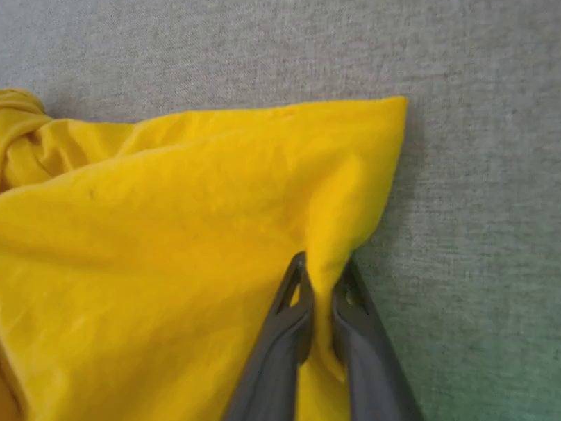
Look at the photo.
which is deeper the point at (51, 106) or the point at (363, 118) point at (51, 106)
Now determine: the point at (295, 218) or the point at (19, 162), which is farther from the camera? point at (19, 162)
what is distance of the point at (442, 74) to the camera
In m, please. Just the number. 0.089
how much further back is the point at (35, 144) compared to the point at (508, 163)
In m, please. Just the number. 0.066
